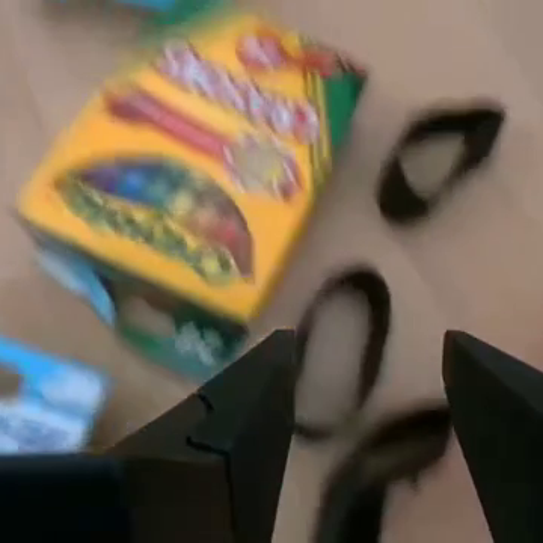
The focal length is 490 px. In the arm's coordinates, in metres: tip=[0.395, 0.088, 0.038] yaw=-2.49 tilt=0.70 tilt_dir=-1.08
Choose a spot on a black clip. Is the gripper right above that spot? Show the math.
Black clip: at (347, 347)
Going straight down, the gripper lands at: (339, 379)
Gap right in the picture ≈ 0.003 m
Gap up in the picture ≈ 0.011 m
Picture right, in the arm's axes = (cos(yaw), sin(yaw)) = (cos(-2.49), sin(-2.49)) = (-0.795, -0.606)
Picture up, in the arm's axes = (-sin(yaw), cos(yaw)) = (0.606, -0.795)
Move = gap right × picture right + gap up × picture up = 0.003 × (-0.795, -0.606) + 0.011 × (0.606, -0.795) = (0.004, -0.011) m
New position = tip + move = (0.395, 0.088) + (0.004, -0.011) = (0.399, 0.077) m
Distance to move = √(0.004² + (-0.011)²) = 0.012 m
Lined up (within 0.02 m)? 0.012 < 0.02, so yes
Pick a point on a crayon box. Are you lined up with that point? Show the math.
Crayon box: at (189, 180)
Going straight down, the gripper lands at: (339, 379)
Gap right in the picture ≈ -0.049 m
Gap up in the picture ≈ 0.053 m
Picture right, in the arm's axes = (cos(yaw), sin(yaw)) = (cos(-2.49), sin(-2.49)) = (-0.795, -0.606)
Picture up, in the arm's axes = (-sin(yaw), cos(yaw)) = (0.606, -0.795)
Move = gap right × picture right + gap up × picture up = -0.049 × (-0.795, -0.606) + 0.053 × (0.606, -0.795) = (0.071, -0.012) m
New position = tip + move = (0.395, 0.088) + (0.071, -0.012) = (0.466, 0.076) m
Distance to move = √(0.071² + (-0.012)²) = 0.072 m
Lined up (within 0.02 m)? 0.072 ≥ 0.02, so no
